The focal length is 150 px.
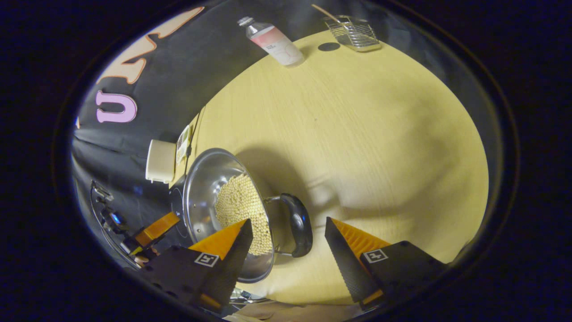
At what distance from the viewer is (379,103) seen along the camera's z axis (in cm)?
15.7

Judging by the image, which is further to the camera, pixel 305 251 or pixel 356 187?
pixel 356 187

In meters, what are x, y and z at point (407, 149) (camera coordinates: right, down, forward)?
(0.153, -0.022, 0.132)

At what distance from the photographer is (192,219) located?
0.874ft

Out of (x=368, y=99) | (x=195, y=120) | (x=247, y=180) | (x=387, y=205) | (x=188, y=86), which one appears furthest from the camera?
(x=195, y=120)

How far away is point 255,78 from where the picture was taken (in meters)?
0.320

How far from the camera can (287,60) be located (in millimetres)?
232

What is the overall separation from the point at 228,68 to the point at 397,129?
1.620ft

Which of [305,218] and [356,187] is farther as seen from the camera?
[356,187]

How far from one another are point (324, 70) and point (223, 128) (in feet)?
0.960

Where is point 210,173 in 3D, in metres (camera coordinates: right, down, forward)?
(-0.159, 0.021, 0.270)

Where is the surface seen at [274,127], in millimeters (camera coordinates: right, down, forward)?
(-21, -75, 250)

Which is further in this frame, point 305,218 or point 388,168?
point 388,168

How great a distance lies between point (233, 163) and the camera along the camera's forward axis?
24.2 cm

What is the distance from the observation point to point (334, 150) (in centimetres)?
18.7

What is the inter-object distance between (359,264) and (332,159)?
5.95 inches

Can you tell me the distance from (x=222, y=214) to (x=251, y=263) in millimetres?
140

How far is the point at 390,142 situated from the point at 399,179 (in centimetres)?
5.4

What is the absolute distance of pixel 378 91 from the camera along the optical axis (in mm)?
157

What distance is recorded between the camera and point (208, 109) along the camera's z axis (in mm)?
448

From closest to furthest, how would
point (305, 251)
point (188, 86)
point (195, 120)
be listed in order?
point (305, 251), point (188, 86), point (195, 120)

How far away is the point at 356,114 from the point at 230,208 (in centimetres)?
30.2

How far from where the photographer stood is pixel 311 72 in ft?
0.746
